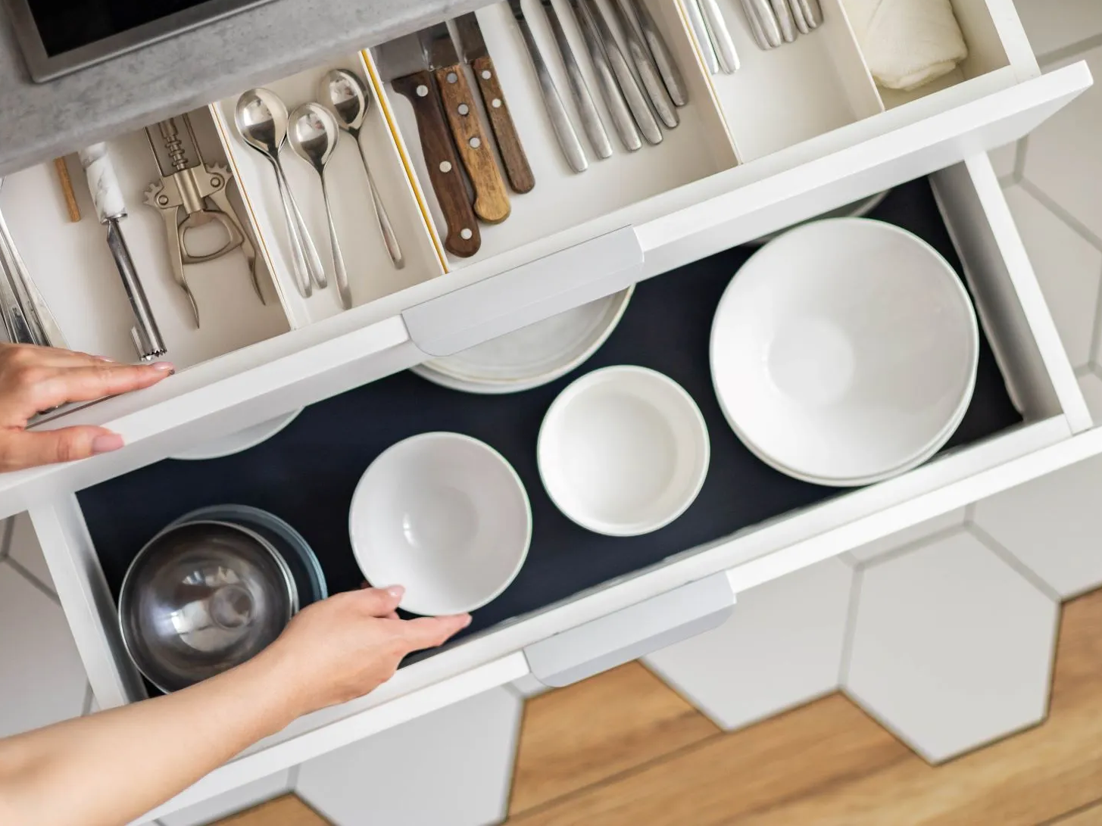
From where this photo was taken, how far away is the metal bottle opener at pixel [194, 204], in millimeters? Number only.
906
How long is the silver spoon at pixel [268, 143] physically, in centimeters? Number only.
13.9
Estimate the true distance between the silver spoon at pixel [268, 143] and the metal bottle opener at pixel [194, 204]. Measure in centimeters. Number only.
6.3
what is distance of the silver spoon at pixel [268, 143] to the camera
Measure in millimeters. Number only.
908
